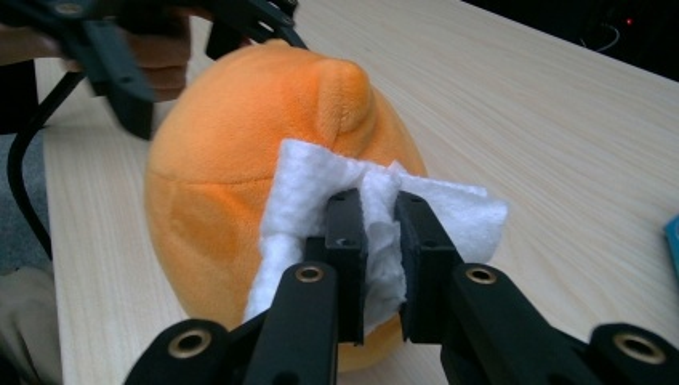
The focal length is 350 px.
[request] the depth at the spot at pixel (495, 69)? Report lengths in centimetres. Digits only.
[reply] 40.2
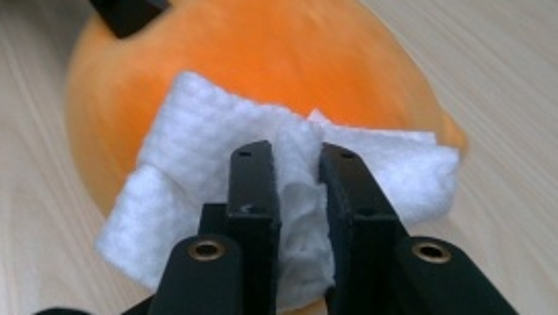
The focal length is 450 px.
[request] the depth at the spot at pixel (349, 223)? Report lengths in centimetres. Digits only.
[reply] 7.3
